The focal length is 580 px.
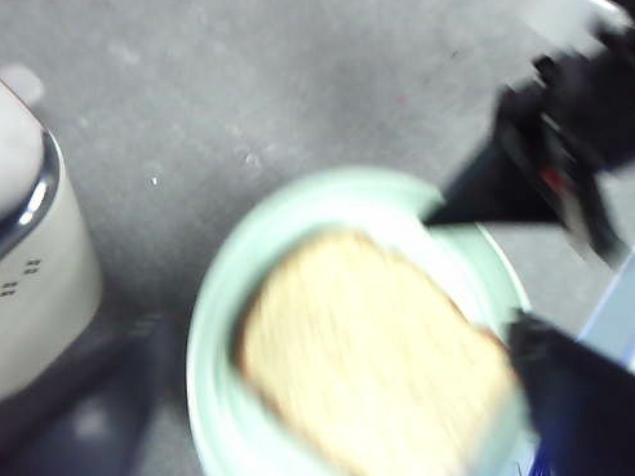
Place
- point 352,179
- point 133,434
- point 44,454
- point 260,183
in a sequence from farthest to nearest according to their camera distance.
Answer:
1. point 260,183
2. point 352,179
3. point 133,434
4. point 44,454

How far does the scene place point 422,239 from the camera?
0.322m

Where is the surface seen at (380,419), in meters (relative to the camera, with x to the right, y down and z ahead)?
(0.027, 0.078, 0.255)

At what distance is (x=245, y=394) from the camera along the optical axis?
269 mm

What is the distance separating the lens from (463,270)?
0.328 m

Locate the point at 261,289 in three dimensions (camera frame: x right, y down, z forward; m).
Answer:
(-0.027, 0.025, 0.281)

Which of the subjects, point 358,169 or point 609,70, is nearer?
point 609,70

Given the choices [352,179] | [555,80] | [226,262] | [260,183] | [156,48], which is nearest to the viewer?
[555,80]

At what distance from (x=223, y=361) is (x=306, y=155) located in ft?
0.834

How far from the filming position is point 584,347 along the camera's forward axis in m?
0.109

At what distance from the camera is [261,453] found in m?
0.269

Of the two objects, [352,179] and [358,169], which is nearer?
[352,179]

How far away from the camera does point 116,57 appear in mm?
495

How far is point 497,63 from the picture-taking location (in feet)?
1.900

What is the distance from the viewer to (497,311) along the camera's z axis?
328mm

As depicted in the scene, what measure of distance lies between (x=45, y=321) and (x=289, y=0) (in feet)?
1.249

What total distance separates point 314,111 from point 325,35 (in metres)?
0.090

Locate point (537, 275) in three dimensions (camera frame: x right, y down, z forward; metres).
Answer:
(0.186, 0.032, 0.492)

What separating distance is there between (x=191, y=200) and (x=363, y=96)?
7.41 inches

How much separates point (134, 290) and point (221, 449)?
0.598 feet

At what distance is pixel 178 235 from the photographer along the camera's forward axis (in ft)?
1.444

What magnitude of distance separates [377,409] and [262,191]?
25.0 centimetres

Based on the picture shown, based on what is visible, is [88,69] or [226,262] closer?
[226,262]
